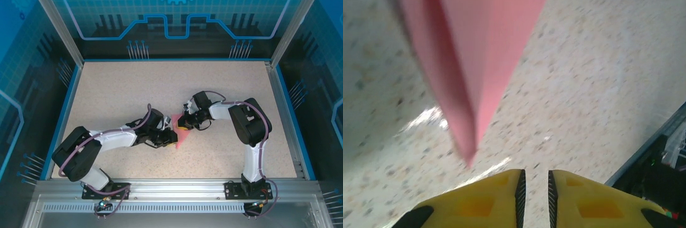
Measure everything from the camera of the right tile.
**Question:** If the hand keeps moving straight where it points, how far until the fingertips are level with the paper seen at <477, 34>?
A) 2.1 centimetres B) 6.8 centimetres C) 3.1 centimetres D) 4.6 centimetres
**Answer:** D

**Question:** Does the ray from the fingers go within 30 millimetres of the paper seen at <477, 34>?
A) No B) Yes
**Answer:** A

